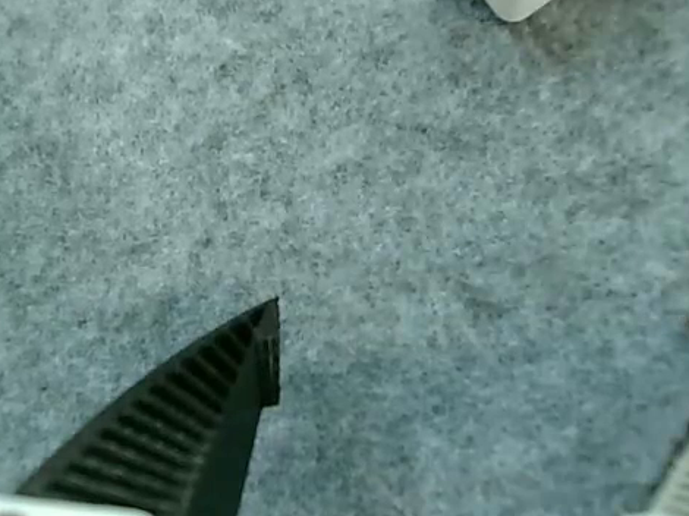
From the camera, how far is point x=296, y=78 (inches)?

5.3

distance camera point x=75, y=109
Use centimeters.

14.1

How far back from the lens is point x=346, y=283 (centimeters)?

13.3

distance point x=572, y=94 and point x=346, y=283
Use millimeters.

56

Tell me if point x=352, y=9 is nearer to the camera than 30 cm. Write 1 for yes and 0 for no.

1

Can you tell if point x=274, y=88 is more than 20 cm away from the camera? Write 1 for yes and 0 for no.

0

